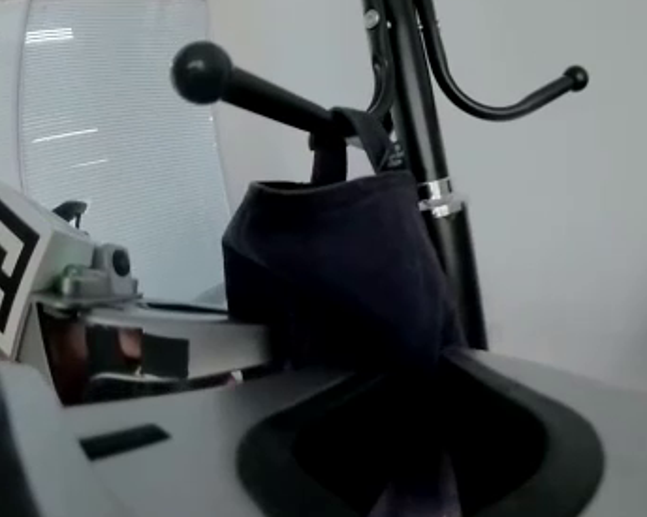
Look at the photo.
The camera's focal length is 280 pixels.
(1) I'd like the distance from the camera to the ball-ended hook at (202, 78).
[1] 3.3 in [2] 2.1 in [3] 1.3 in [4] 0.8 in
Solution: 1
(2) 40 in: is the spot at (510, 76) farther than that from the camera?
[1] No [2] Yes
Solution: 1
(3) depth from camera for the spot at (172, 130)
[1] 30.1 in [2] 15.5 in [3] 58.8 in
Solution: 3
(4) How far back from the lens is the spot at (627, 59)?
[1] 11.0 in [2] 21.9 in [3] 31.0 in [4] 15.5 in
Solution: 1
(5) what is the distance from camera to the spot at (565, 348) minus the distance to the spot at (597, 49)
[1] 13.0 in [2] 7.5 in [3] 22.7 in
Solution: 1
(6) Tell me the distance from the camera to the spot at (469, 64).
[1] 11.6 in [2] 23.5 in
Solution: 2
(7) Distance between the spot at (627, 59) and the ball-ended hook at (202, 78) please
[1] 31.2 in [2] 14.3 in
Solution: 1
